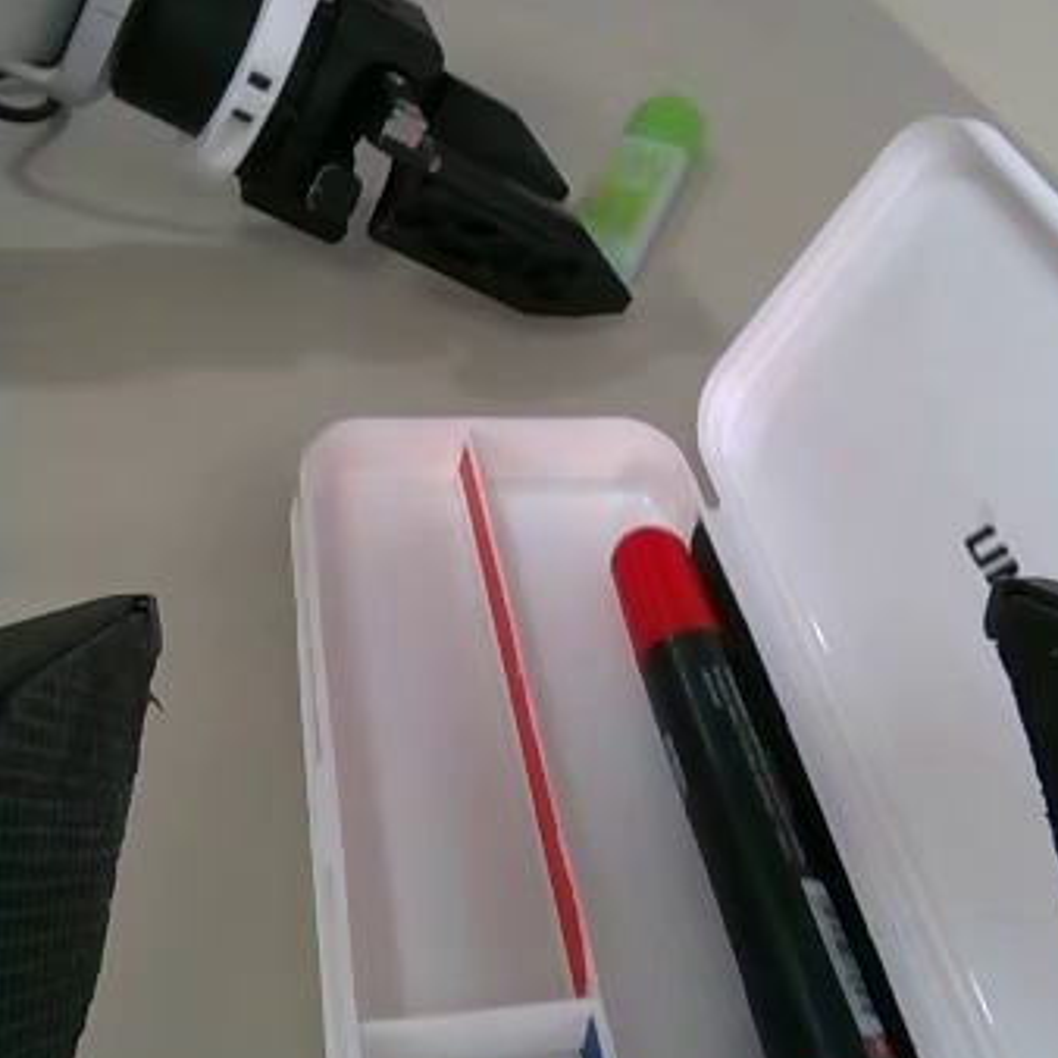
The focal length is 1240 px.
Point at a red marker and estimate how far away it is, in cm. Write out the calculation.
Location: (749, 849)
Opposite edges: (706, 862), (797, 828)
Size in pixels = sqrt((797 - 706)^2 + (862 - 828)^2) = 97 px
Real size ≈ 1.6 cm
Distance = focal length * real size / size in pixels = 1240 * 1.6 / 97 = 20.5 cm
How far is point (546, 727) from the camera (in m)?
0.239
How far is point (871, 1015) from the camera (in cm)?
18.6
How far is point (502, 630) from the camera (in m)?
0.246
